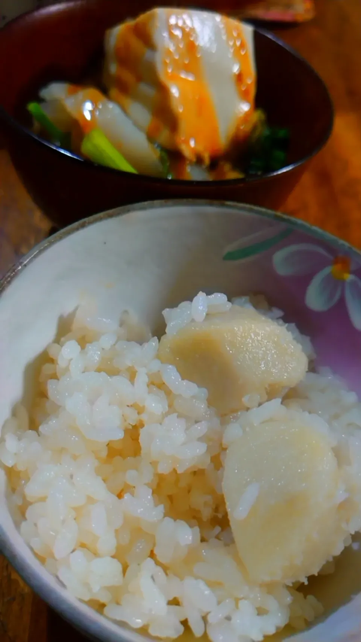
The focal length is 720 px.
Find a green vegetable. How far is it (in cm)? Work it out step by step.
Position in the image: (104, 152)
Opposite edges: (84, 137), (137, 173)
Span in the image = sqrt((137 - 84)^2 + (173 - 137)^2) = 64 px
Real span ≈ 2.2 cm
Depth = focal length * real span / span in the image = 720 * 2.2 / 64 = 24.8 cm
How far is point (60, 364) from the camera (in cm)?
21.3
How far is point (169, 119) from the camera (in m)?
0.260
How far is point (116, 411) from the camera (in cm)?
20.8
